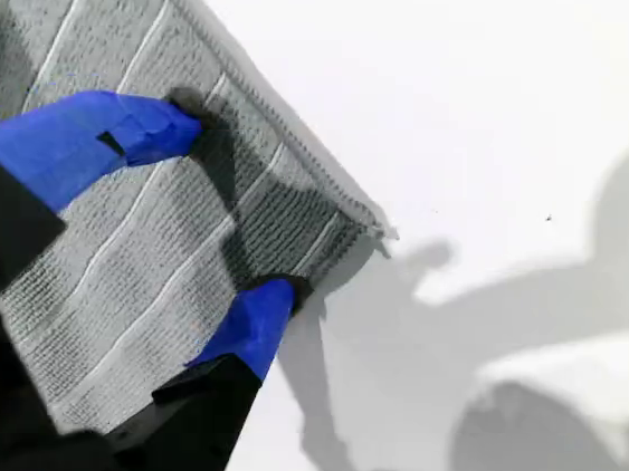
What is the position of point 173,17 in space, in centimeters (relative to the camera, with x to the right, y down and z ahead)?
(-4.2, -6.5, 15.3)

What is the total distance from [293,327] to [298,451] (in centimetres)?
4.8

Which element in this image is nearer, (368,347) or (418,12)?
(418,12)

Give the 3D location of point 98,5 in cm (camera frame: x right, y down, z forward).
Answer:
(-6.8, -7.3, 16.3)

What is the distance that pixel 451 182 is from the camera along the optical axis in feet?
0.430

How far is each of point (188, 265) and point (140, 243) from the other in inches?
0.79

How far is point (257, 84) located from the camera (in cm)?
14.8

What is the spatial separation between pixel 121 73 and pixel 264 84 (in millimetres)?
53

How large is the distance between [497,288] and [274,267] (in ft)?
0.222

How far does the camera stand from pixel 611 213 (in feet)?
0.383

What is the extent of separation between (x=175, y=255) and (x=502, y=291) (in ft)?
0.349

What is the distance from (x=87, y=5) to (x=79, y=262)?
0.090 metres

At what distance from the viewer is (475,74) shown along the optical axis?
12.2cm

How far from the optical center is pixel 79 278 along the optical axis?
0.195 meters

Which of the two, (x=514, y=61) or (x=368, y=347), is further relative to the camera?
(x=368, y=347)

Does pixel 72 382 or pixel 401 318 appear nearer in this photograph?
pixel 401 318

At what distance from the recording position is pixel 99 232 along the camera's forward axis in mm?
186

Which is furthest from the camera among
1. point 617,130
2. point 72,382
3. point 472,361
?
point 72,382

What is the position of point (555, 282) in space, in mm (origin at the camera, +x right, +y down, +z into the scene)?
(61, 12, 126)

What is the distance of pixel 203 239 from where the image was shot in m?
0.169

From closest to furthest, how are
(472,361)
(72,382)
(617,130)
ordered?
(617,130) → (472,361) → (72,382)

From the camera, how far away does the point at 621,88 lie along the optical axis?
110mm

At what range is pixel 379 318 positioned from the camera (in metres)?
0.151
